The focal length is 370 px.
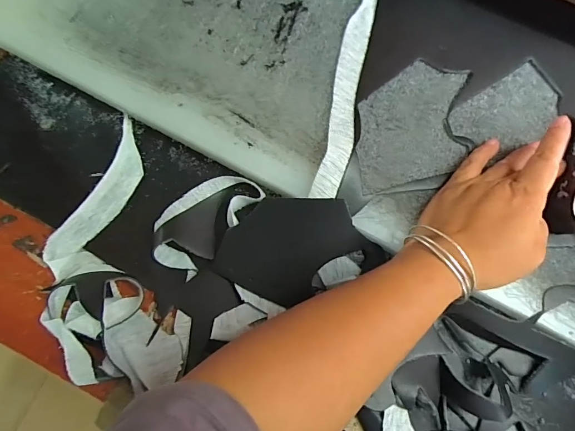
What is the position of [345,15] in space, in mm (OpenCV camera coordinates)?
(56, -195, 363)

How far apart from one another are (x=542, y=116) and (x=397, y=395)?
283 millimetres

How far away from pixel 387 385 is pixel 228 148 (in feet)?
0.82

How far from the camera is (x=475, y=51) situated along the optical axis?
36.0 cm

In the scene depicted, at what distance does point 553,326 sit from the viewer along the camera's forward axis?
315 millimetres

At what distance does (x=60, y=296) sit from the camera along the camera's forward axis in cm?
32.9

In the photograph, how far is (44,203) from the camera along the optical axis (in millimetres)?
373

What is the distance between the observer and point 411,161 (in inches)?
13.44

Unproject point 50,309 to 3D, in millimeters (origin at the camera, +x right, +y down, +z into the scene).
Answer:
(-204, 81, 322)

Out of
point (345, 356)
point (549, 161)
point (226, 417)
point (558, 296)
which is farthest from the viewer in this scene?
point (558, 296)

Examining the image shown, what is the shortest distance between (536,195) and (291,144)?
199 mm

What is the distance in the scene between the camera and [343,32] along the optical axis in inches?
14.02

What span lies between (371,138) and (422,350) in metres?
0.20

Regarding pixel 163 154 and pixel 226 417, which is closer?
pixel 226 417

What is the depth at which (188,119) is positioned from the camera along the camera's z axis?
35.5 centimetres

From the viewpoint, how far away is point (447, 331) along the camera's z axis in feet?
1.14

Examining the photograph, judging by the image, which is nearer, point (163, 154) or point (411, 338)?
point (411, 338)

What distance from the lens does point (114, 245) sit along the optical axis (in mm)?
353

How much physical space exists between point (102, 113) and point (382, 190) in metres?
0.29

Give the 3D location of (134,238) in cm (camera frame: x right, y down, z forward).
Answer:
(-14.7, 2.2, 35.8)

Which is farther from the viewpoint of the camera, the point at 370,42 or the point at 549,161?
the point at 370,42

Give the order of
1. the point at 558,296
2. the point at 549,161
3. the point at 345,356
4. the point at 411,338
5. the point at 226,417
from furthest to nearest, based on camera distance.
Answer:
the point at 558,296 > the point at 549,161 > the point at 411,338 > the point at 345,356 > the point at 226,417

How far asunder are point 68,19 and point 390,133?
12.96 inches
